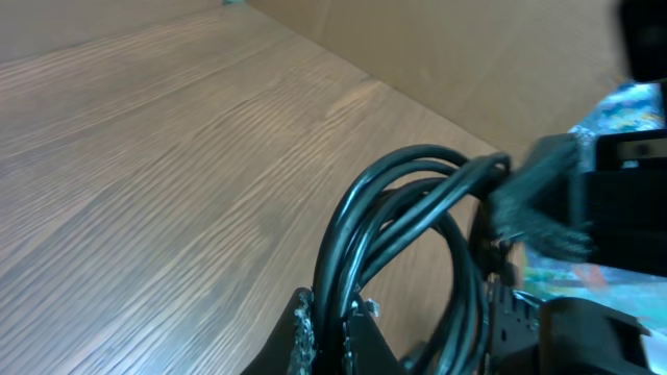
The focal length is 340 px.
please estimate depth for pixel 352,110
27.0 in.
How far is pixel 329,253 from me, looking through this camera?
3.5 in.
I want to know how far pixel 499,146 is from the camera.
30.8 in.
What's the additional depth of pixel 376,80 compared with pixel 142,127?
13.3 in.
Which is nearest the camera out of pixel 296,27 and pixel 456,40?
Pixel 456,40.
What's the as-the-crow-flies distance from pixel 499,146 to pixel 456,40?
10.3 in.
